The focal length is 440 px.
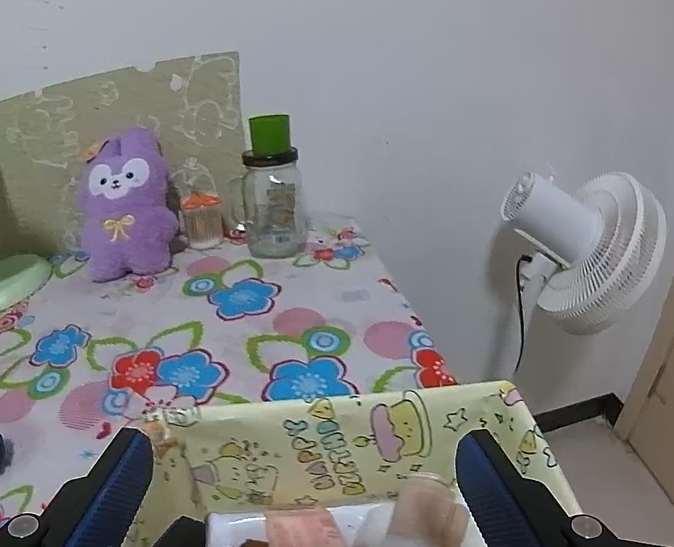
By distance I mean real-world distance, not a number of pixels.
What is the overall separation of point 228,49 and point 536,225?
527 millimetres

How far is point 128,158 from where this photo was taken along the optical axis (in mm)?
564

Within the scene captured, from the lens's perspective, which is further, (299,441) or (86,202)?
(86,202)

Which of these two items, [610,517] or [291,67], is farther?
[610,517]

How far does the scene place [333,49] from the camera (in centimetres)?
61.5

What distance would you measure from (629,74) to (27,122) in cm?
111.0

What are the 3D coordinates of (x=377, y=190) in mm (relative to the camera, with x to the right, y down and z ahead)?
(68, -138, 728)

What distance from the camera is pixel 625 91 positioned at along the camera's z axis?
71.9 centimetres

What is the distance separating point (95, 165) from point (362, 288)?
41.2 cm

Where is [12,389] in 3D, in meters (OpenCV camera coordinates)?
(-0.327, 0.110, 0.350)

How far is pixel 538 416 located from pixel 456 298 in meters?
0.536

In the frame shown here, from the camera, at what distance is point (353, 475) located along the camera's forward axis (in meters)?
0.229

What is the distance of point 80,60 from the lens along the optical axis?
0.533 metres

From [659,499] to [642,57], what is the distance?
1141mm

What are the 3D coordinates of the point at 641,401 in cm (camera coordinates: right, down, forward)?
(90.9, 34.9, 104.7)

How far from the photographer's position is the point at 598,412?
118.5cm

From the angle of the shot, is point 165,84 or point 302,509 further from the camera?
point 165,84

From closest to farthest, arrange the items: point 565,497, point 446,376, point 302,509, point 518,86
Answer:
point 565,497 < point 302,509 < point 446,376 < point 518,86

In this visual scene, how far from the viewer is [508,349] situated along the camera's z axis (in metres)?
0.951

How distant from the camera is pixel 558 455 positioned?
1.100m

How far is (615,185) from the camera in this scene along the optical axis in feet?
2.038

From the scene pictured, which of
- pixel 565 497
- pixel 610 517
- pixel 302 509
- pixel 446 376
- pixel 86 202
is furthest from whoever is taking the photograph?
pixel 610 517

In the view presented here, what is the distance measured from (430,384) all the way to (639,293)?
1.331 feet
